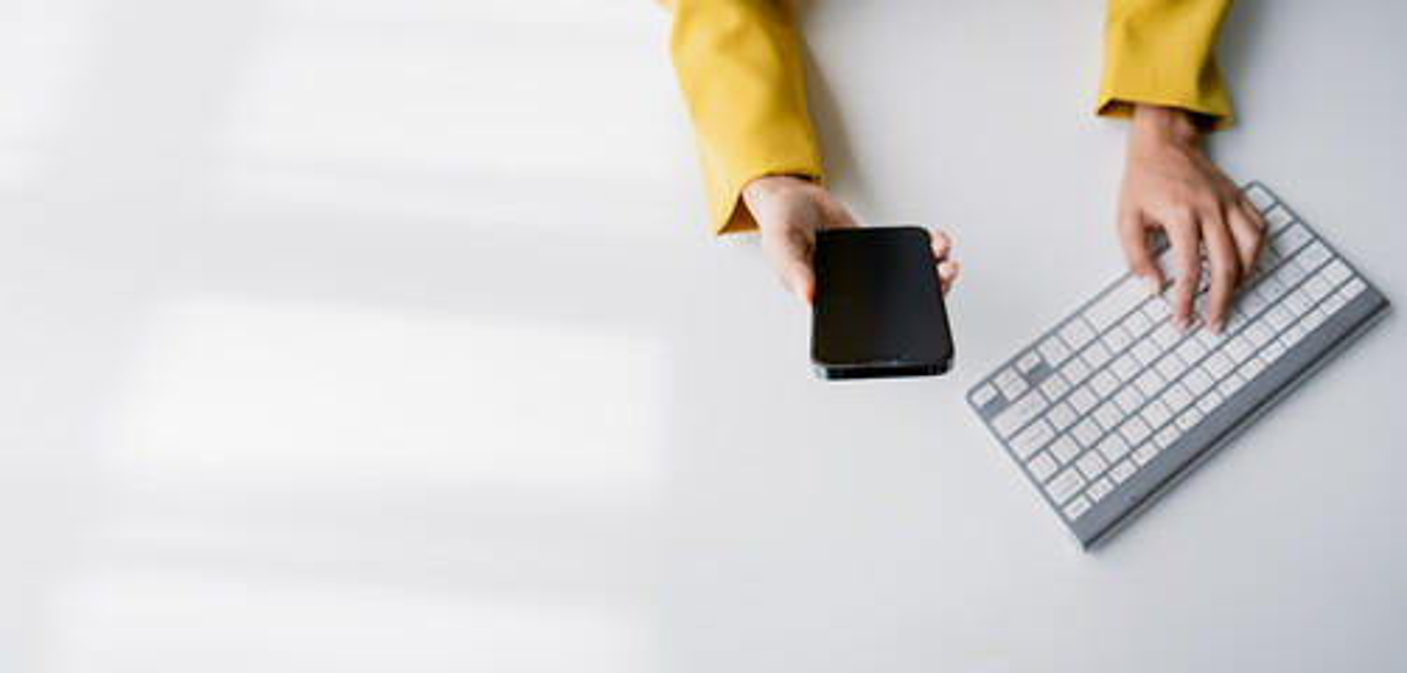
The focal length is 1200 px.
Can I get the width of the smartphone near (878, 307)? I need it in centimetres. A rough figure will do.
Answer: ~8 centimetres
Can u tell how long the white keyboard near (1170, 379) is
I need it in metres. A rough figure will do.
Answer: ~0.23 metres
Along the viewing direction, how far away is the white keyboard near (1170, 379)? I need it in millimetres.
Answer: ~734 millimetres
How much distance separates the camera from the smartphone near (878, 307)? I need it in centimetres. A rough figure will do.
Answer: ~71 centimetres
